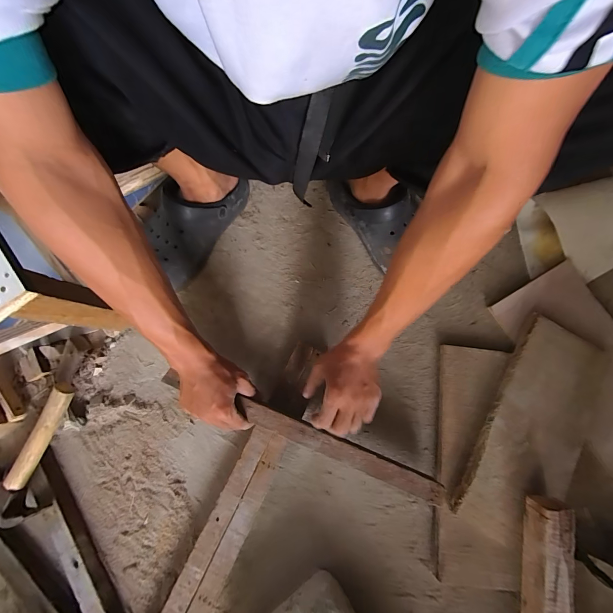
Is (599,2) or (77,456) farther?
(77,456)

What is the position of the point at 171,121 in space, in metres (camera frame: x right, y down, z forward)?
(-0.158, -0.216, 0.344)

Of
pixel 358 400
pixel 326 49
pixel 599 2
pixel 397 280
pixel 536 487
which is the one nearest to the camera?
pixel 599 2

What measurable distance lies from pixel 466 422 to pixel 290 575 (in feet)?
1.19

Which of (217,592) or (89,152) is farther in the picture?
(217,592)

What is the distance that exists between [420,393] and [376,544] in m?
0.24

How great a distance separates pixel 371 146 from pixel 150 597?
0.70 meters

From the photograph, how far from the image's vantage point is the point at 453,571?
44.4 cm

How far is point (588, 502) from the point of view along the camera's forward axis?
1.570ft

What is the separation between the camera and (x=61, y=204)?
233 mm

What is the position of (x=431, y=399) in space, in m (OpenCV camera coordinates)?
(0.215, 0.160, 0.507)

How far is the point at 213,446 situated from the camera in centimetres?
48.7

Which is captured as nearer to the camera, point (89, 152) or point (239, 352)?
point (89, 152)

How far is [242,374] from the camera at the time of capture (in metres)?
0.42

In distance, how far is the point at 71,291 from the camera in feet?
1.20

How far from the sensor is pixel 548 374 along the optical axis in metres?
0.49

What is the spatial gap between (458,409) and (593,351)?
10.00 inches

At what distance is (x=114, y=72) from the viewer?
0.27 meters

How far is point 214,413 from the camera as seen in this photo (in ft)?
1.27

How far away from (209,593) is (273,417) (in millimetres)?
267

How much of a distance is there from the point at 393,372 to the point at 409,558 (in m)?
0.28

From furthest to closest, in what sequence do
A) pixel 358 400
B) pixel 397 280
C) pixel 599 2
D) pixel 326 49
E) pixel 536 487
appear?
1. pixel 536 487
2. pixel 358 400
3. pixel 397 280
4. pixel 326 49
5. pixel 599 2

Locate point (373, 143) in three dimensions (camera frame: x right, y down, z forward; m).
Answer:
(0.076, -0.187, 0.338)
